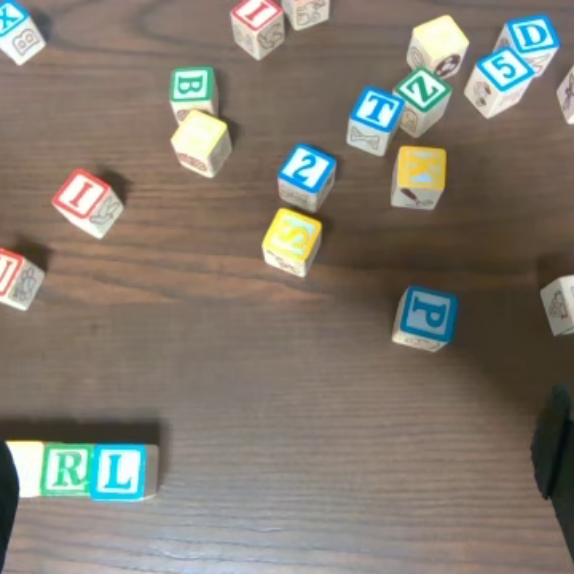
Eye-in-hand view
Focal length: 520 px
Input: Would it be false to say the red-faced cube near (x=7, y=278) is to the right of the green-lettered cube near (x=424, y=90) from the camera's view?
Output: yes
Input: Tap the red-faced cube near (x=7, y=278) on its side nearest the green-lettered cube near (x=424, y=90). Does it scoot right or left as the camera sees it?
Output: left
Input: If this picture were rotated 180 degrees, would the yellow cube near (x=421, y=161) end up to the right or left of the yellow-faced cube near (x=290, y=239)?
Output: left
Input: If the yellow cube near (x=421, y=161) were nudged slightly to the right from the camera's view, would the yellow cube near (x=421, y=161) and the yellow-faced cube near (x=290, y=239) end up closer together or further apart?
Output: further apart
